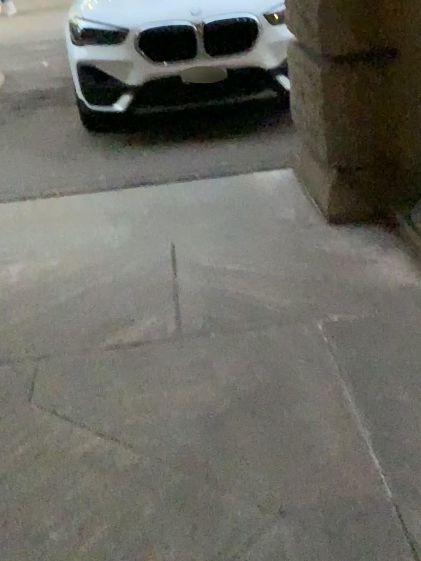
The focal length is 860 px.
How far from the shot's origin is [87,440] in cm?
254

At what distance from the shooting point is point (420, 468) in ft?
7.48

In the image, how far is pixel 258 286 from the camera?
3.40 metres

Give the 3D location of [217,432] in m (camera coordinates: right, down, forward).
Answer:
(0.02, 0.43, 2.52)

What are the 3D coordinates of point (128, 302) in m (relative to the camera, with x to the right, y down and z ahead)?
(-0.32, 0.08, 3.38)

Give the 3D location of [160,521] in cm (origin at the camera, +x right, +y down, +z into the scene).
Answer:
(-12, 59, 220)

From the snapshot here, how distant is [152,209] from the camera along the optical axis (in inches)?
172

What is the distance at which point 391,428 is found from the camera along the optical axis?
2.45 meters

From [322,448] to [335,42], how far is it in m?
1.97

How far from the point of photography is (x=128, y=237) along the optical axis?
13.2ft

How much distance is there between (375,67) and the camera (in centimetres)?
373

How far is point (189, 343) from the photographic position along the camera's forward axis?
3024mm

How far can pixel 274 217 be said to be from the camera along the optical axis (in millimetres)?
4071
